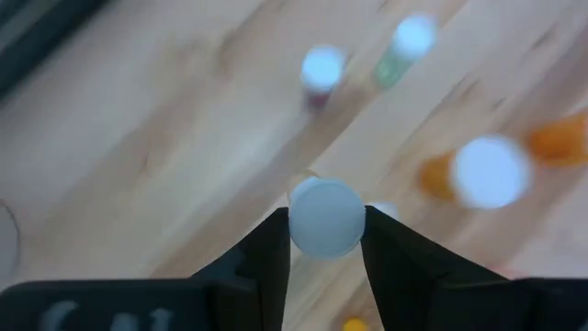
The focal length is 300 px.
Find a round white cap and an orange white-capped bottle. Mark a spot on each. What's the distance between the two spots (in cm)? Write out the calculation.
Round white cap: at (323, 63), depth ≈ 19.9 cm
Orange white-capped bottle: at (556, 142), depth ≈ 23.2 cm
Difference in the image plane ≈ 19.3 cm
Depth difference = 23.2 - 19.9 = 3.3 cm
Total distance = √(difference in the image plane² + depth difference²) = √(19.3² + 3.3²) = 19.6 cm
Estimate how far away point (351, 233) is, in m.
0.10
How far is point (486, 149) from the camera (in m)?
0.19
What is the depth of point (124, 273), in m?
0.24
